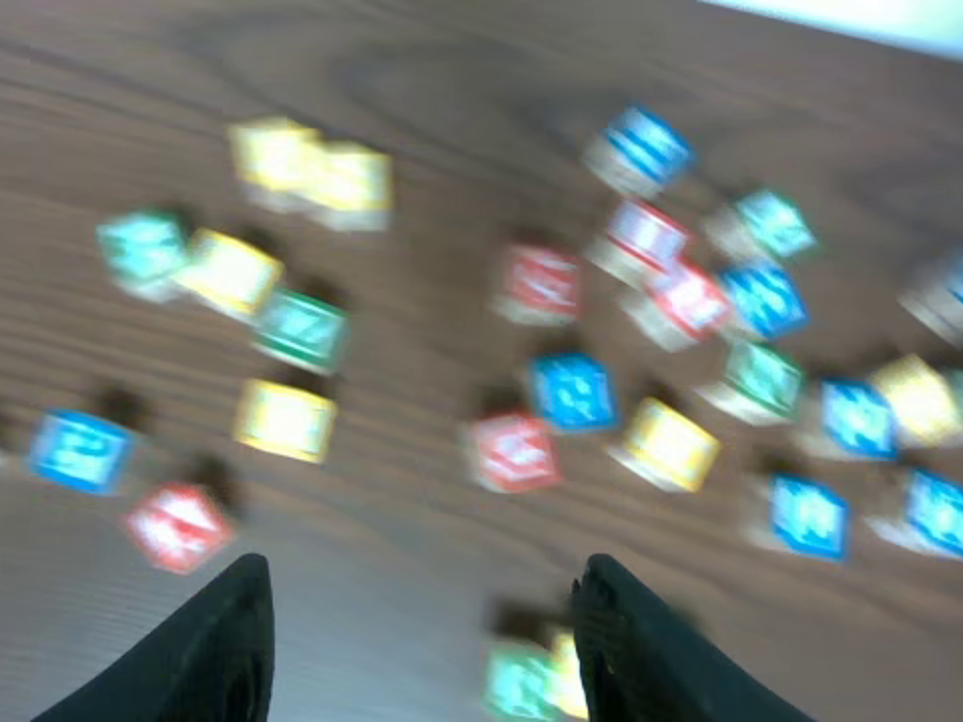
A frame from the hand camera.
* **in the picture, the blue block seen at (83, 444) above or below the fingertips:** above
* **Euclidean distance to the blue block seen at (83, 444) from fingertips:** 246 mm
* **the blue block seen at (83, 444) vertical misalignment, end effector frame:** 89 mm down
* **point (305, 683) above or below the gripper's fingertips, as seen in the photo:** below
